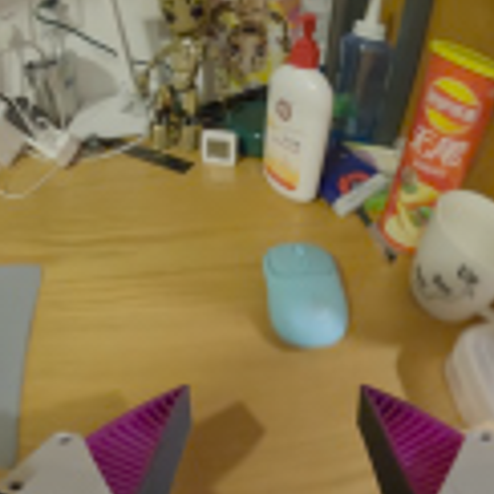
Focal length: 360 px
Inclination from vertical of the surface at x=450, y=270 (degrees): 0°
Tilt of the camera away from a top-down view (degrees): 42°
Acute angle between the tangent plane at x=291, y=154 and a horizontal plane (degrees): 90°
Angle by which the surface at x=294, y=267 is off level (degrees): 6°
